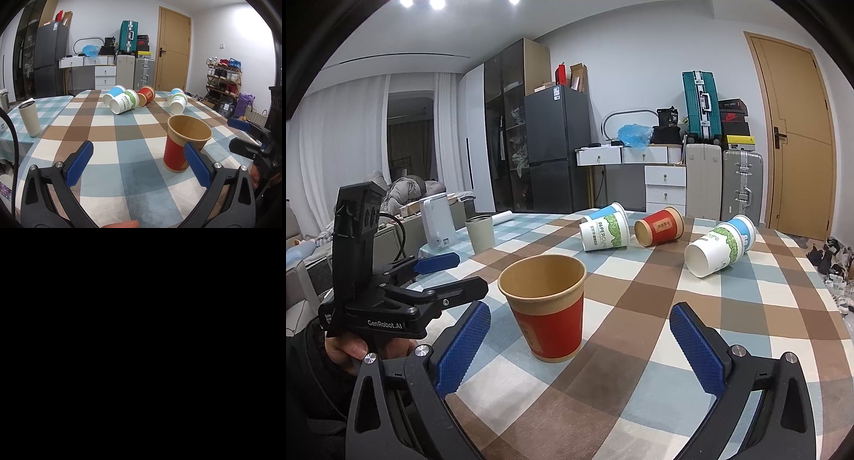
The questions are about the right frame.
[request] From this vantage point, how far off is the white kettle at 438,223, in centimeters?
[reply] 76.6
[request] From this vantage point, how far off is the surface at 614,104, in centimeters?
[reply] 200.9
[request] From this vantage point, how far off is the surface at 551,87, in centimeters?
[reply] 177.1
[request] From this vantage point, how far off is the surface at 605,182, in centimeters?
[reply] 235.7
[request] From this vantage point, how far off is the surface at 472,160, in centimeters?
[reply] 289.1
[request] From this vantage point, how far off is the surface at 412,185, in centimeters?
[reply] 138.5
